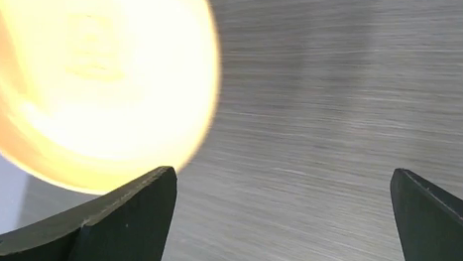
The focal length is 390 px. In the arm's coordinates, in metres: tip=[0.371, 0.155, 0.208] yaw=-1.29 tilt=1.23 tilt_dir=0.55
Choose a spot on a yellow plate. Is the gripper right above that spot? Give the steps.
Yellow plate: pixel (94, 73)
Going straight down, the gripper lands at: (433, 204)
Gap right in the picture: about -0.162 m
Gap up in the picture: about 0.081 m
Picture right, in the arm's axes = (cos(yaw), sin(yaw)) = (cos(-1.29), sin(-1.29)) = (0.277, -0.961)
Picture up, in the arm's axes = (-sin(yaw), cos(yaw)) = (0.961, 0.277)
Move = gap right * picture right + gap up * picture up = -0.162 * (0.277, -0.961) + 0.081 * (0.961, 0.277) = (0.033, 0.178) m
Target = tip + move = (0.371, 0.155) + (0.033, 0.178) = (0.404, 0.333) m
Distance to move = sqrt(0.033^2 + 0.178^2) = 0.181 m
Lined up (within 0.02 m)? 0.181 >= 0.02, so no
